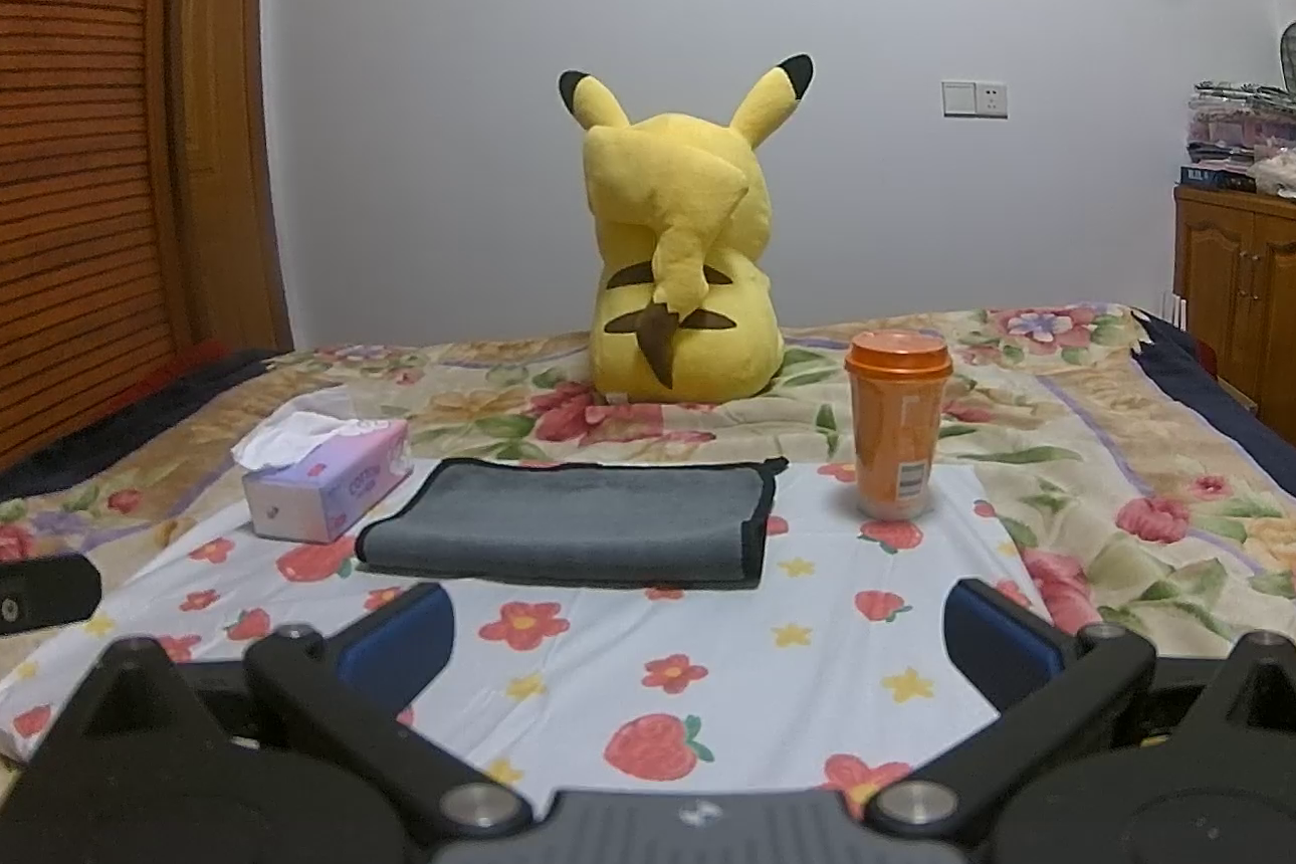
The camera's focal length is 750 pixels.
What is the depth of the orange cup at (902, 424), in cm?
56.2
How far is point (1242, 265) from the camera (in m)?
1.37
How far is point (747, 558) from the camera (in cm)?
47.7
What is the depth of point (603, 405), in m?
0.93
